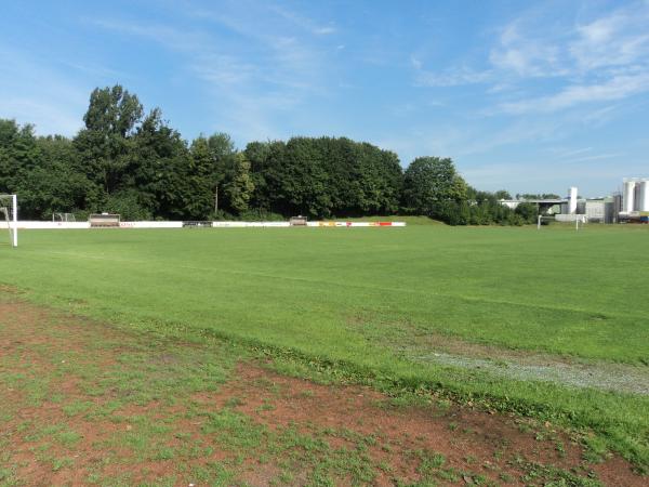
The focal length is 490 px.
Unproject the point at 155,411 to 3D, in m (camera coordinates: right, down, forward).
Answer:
(-1.77, 1.76, 5.09)

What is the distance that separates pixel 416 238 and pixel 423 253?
19161 mm

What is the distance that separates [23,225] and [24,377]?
63.0 meters

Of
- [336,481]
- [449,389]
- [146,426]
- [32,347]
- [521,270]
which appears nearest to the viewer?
[336,481]

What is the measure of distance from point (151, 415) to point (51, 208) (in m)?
84.0

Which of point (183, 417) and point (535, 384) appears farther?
point (535, 384)

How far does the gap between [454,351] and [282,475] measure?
460cm

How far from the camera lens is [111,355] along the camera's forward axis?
725cm

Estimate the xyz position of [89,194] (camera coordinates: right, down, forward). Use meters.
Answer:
(-38.24, -8.00, 78.94)

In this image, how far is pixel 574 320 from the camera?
33.3 ft

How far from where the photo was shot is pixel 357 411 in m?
5.22

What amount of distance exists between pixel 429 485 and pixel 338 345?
4.23 metres

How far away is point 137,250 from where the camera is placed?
2906 centimetres

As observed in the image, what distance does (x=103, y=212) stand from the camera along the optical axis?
7888 centimetres

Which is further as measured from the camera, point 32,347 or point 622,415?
point 32,347

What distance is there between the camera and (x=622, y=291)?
14438 millimetres

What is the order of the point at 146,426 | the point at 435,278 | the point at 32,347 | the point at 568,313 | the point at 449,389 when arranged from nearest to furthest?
the point at 146,426 < the point at 449,389 < the point at 32,347 < the point at 568,313 < the point at 435,278

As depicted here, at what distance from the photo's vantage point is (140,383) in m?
5.99

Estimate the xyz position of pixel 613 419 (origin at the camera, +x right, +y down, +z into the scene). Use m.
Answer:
(2.96, 1.80, 4.96)

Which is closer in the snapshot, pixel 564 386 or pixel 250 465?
pixel 250 465

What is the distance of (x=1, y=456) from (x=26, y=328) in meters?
5.64

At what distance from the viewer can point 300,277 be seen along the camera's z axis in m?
17.0

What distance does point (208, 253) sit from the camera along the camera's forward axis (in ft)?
87.8
